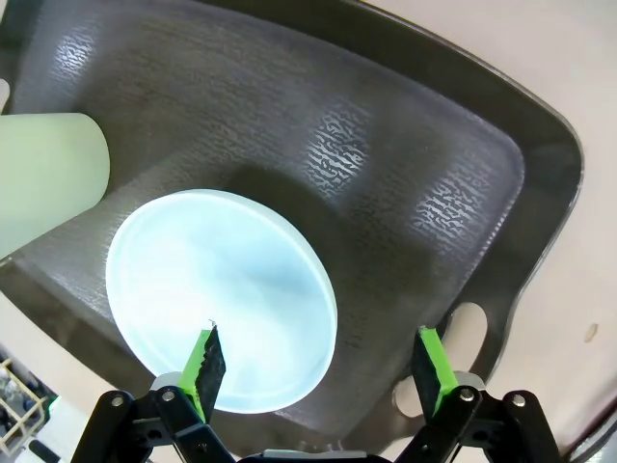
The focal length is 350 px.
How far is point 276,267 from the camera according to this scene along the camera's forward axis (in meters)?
0.136

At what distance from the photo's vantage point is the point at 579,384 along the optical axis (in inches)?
7.36

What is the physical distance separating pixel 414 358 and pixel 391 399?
9.6 cm

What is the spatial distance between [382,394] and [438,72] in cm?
19.2

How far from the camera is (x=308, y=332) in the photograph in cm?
14.2

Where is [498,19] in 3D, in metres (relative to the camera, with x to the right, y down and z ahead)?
(0.093, -0.107, 0.131)

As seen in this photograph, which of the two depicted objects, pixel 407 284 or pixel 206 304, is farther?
pixel 407 284

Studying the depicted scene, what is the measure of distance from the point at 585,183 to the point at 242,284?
0.185m

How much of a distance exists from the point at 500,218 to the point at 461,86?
0.229 ft

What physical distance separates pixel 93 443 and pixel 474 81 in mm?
189

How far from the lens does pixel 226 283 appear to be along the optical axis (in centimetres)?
14.5

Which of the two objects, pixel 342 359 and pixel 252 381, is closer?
pixel 252 381

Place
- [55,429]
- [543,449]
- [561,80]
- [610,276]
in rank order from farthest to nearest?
[55,429] → [610,276] → [561,80] → [543,449]

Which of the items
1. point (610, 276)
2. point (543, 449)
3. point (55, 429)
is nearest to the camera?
point (543, 449)

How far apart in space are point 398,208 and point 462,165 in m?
0.039

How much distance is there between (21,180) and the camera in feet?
0.378

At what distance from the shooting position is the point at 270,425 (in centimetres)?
24.2

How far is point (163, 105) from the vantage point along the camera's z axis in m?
0.175

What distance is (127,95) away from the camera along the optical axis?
0.580 ft

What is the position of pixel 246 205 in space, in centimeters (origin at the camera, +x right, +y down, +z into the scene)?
(-2.4, -1.2, 12.9)

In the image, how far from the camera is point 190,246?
14.1cm

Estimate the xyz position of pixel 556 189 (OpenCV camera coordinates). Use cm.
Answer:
(11.6, -2.3, 13.5)

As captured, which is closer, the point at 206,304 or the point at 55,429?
the point at 206,304
